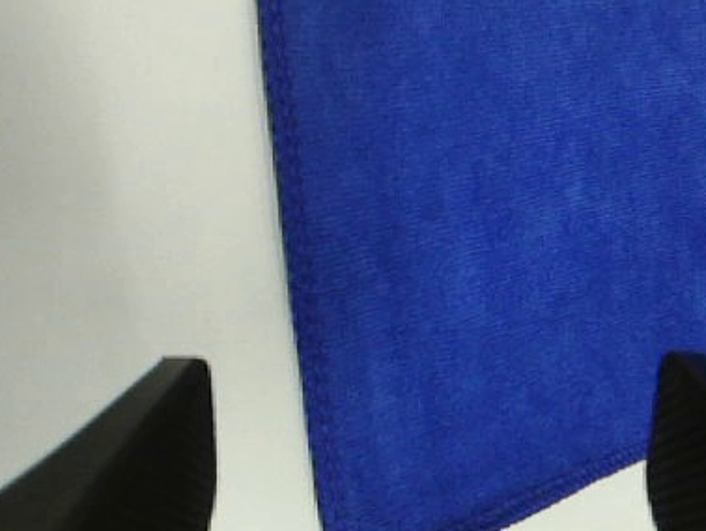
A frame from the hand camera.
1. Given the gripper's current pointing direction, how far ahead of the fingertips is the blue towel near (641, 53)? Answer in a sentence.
Projected onto the approach axis, the distance from the fingertips to the blue towel comes to 13.6 cm.
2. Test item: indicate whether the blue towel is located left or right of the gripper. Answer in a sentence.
With the gripper as reference, the blue towel sits to the right.
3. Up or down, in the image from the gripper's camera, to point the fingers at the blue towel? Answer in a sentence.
The gripper, to aim squarely at the blue towel, must move in the image up.
